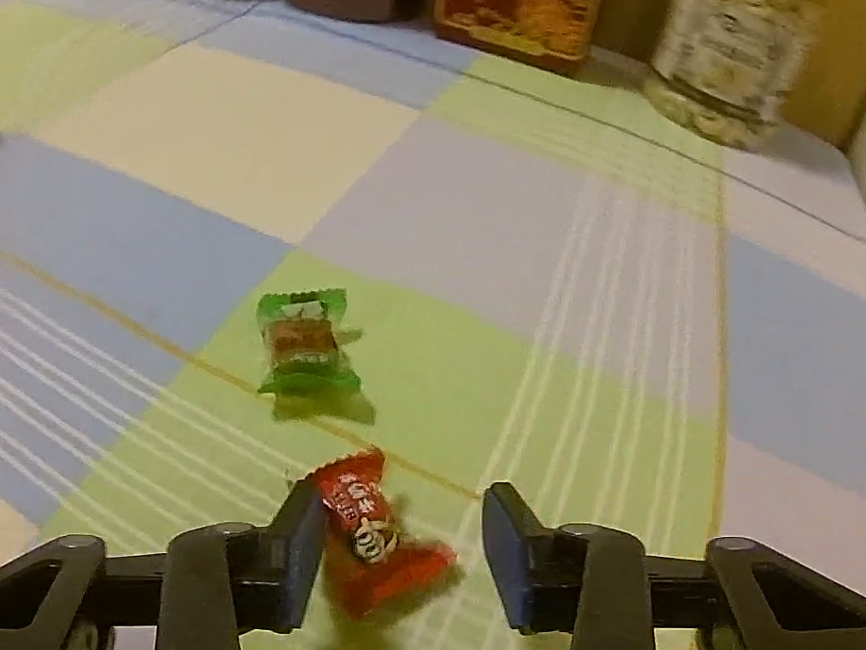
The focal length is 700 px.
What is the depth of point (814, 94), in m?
0.464
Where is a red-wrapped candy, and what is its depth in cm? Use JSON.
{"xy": [376, 564], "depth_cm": 16.1}
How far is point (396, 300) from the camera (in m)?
0.252
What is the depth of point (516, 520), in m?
0.111
